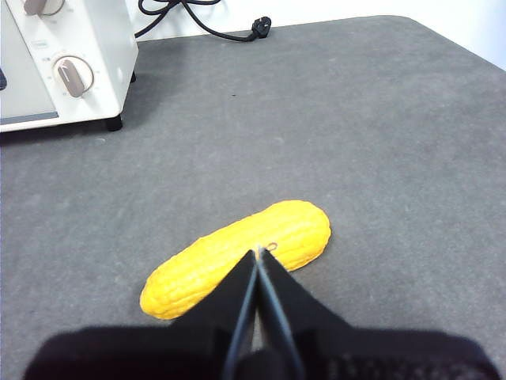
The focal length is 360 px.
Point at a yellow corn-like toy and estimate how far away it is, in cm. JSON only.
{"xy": [294, 225], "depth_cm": 23.8}
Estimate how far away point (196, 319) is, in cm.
8.1
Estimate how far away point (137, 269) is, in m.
0.265
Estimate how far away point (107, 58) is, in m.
0.372
